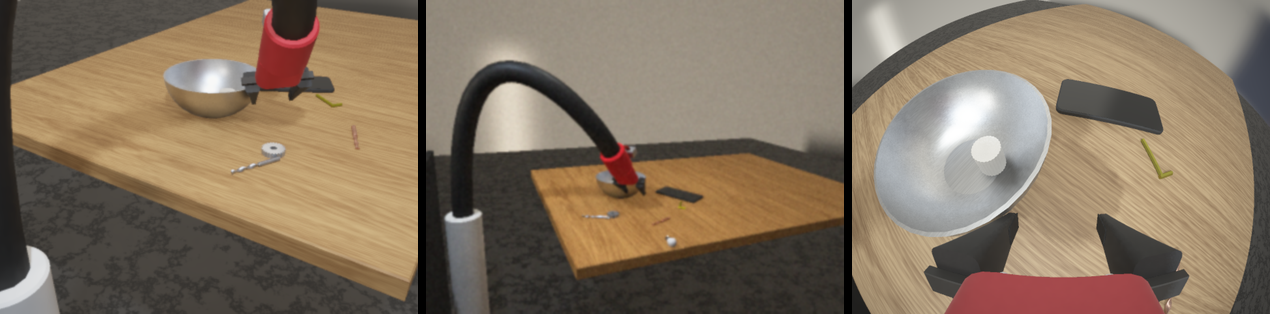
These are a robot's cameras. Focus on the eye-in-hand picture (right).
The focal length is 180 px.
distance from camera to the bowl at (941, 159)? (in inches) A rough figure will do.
7 in.
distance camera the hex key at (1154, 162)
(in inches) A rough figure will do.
8 in.
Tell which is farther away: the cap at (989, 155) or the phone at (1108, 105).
The phone.
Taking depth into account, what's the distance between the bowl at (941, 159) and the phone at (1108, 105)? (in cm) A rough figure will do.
22 cm.
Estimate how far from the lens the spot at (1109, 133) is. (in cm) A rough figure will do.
22 cm.
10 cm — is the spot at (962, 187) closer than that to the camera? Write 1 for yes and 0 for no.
0
